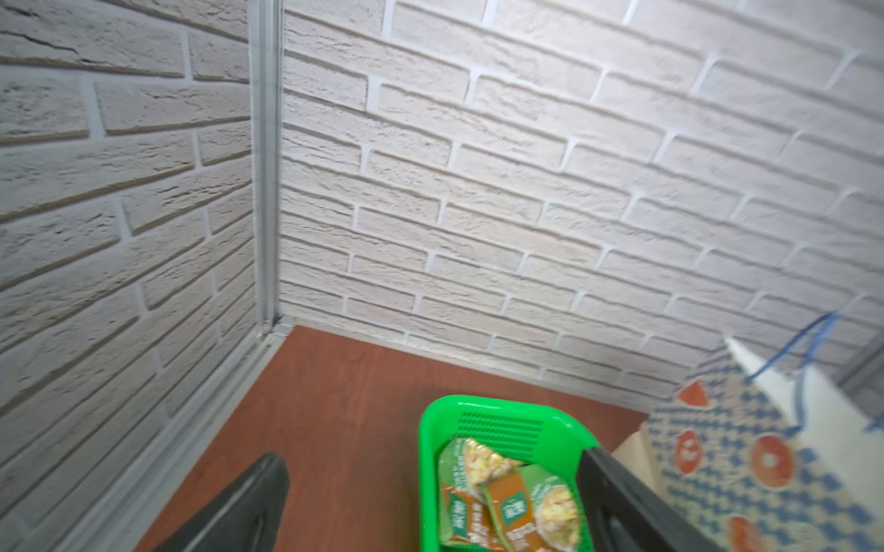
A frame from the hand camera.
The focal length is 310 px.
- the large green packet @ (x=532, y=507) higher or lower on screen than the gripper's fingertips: lower
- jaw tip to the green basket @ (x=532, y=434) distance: 44 centimeters
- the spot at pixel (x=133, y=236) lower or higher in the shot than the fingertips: higher
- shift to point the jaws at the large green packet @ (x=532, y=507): right by 13 centimeters / down by 34 centimeters
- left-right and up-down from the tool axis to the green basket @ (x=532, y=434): right by 15 centimeters / down by 32 centimeters
